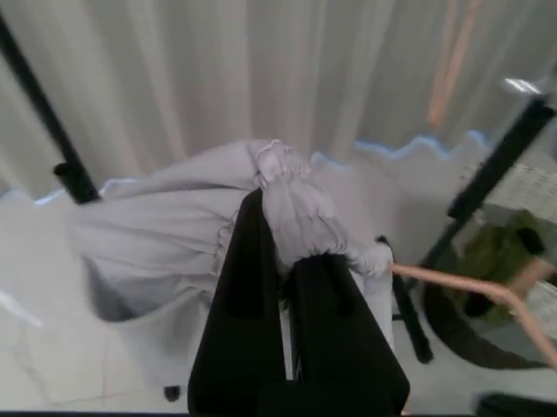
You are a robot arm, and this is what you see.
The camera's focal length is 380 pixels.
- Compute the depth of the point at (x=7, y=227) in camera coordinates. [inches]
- 49 in
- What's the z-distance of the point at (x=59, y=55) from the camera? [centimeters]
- 97 cm
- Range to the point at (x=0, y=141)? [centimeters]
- 112 cm
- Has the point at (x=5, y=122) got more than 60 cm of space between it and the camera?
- yes
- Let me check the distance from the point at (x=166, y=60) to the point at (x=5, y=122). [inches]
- 22 in
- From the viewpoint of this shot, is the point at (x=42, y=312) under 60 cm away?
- no
